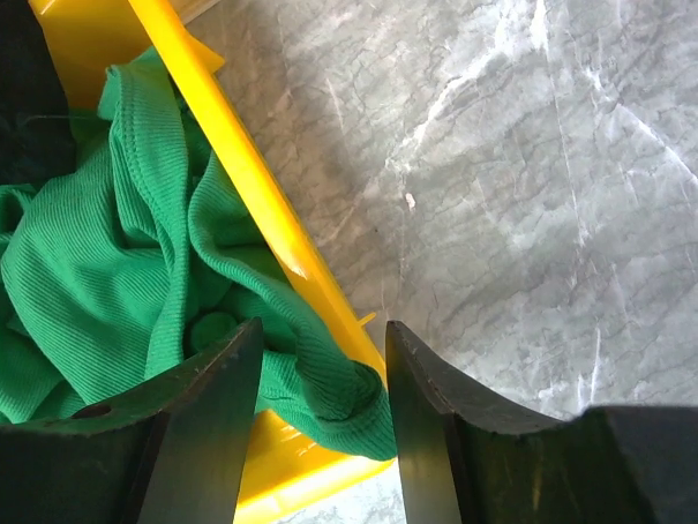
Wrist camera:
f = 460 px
<question>Bucketing x into two bins where bin 0 is the right half, which does the part of the yellow bin at 91,35 fall in, column 1 or column 0?</question>
<answer>Column 1</answer>
<question>In a list sorted by decreasing x-coordinate, would an object exactly at the image centre come before or after the fabric at 102,274?</question>
<answer>Before</answer>
